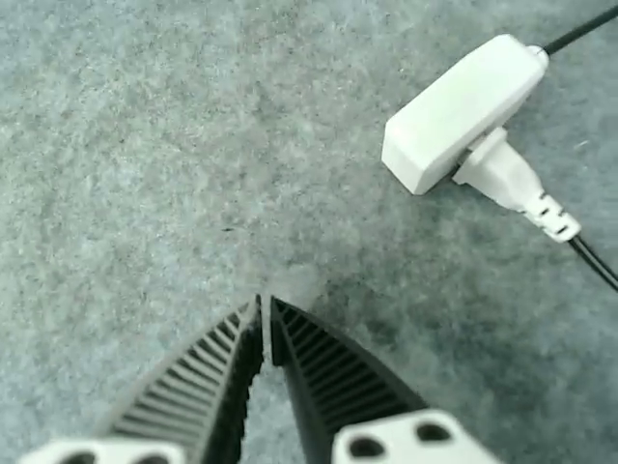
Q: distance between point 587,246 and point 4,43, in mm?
approximately 273 mm
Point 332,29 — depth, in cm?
approximately 17.6 cm
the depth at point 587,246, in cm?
approximately 13.6 cm
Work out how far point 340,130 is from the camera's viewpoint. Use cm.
approximately 16.5 cm
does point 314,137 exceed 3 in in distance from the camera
yep
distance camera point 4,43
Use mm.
approximately 219 mm
